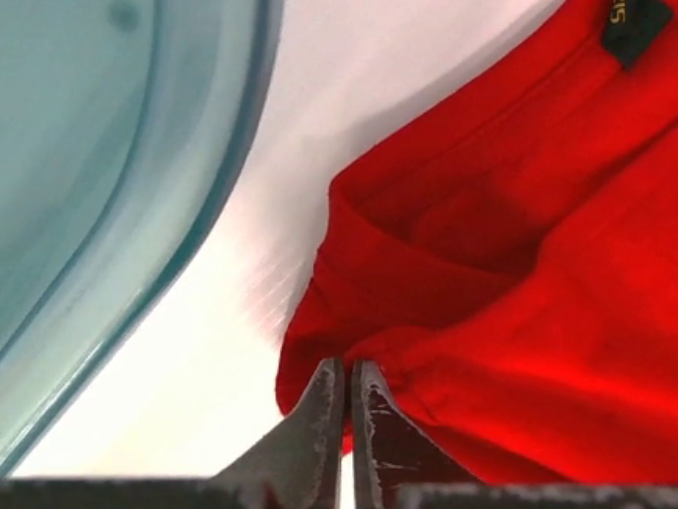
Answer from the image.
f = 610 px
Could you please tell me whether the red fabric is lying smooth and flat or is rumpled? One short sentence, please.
The red fabric is rumpled, with several folds and creases.
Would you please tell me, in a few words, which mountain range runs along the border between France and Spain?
The Pyrenees
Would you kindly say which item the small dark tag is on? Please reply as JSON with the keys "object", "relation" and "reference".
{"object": "small dark tag", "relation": "on", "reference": "red fabric"}
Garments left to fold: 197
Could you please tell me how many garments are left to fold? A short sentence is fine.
There are 197 garments left to fold.
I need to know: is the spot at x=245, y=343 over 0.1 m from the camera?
yes
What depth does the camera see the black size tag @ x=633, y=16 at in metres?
Close to 0.150 m.
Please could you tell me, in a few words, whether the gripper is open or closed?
Closed, or very nearly
